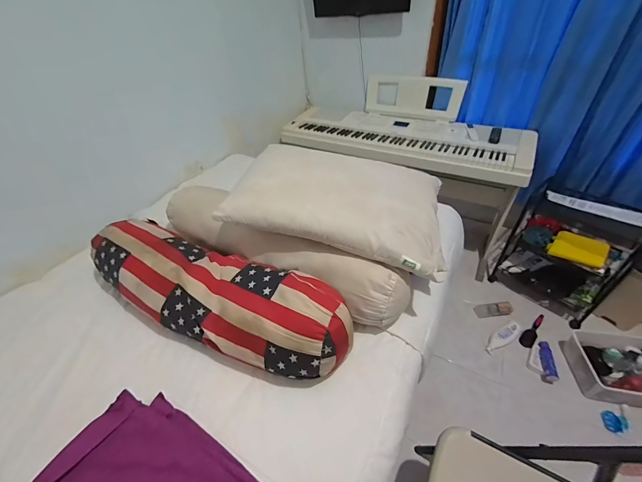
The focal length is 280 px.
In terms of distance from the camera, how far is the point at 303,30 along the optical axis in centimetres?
171.2

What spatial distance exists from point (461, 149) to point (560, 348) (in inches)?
41.95

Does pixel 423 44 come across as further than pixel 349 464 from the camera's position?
Yes

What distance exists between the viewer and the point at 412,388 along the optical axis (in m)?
0.65

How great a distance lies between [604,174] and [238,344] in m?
1.85

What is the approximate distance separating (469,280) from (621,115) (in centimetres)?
99.9

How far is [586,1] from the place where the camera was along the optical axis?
1059 mm

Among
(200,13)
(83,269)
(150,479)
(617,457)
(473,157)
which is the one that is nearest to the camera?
(150,479)

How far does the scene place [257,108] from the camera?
205.3cm

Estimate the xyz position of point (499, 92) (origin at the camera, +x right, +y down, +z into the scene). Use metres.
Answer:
(0.902, -0.750, 1.400)

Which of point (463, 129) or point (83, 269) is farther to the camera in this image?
point (463, 129)

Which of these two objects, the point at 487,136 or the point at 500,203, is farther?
the point at 500,203

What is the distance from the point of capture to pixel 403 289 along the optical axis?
67.0 cm

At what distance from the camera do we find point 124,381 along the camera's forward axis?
0.66 meters

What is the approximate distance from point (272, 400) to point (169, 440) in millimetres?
207

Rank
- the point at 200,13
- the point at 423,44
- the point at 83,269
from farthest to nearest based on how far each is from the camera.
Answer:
the point at 200,13
the point at 423,44
the point at 83,269

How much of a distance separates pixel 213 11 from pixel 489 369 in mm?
2489

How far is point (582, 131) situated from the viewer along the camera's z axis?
4.261 feet

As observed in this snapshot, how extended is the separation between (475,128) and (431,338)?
1.20 meters

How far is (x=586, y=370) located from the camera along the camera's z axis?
1146 mm

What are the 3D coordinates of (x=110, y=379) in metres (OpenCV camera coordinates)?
(-0.508, 0.333, 0.667)

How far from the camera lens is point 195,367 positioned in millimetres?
677

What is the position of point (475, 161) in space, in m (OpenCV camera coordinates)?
(0.724, -0.374, 1.294)
